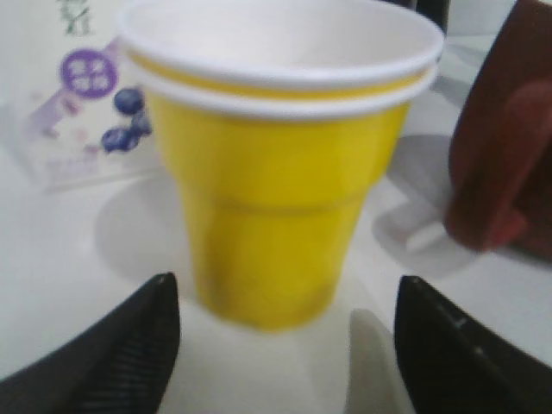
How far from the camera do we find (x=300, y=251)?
106 millimetres

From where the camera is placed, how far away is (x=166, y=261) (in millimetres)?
145

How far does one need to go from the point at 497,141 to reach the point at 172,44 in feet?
0.30

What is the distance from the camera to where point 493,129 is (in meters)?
0.12

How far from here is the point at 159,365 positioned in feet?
0.32

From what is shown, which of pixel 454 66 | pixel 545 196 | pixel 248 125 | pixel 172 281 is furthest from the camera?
pixel 454 66

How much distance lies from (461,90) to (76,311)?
0.28m

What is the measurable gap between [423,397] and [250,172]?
0.203 ft

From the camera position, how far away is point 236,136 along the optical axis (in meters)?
0.08

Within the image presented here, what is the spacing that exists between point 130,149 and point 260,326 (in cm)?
9.6

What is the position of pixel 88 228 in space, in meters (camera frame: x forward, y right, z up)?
(0.156, -0.069, -0.013)

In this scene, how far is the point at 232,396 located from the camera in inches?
4.23

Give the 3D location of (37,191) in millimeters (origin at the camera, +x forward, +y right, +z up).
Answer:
(172, -96, 0)

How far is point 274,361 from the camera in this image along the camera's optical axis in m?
0.12

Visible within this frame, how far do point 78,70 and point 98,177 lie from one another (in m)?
0.04

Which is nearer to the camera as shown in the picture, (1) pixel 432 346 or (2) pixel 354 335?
(1) pixel 432 346

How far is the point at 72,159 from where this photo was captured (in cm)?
16.9

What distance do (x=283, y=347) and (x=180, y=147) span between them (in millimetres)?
65

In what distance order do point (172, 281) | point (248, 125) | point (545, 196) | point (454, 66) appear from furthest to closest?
1. point (454, 66)
2. point (545, 196)
3. point (172, 281)
4. point (248, 125)

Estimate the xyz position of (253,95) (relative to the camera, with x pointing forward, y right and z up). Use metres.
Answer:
(0.078, -0.004, 0.018)

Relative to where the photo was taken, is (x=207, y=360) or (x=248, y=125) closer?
(x=248, y=125)

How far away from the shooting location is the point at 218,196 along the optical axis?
9.4 centimetres

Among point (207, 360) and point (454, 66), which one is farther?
point (454, 66)
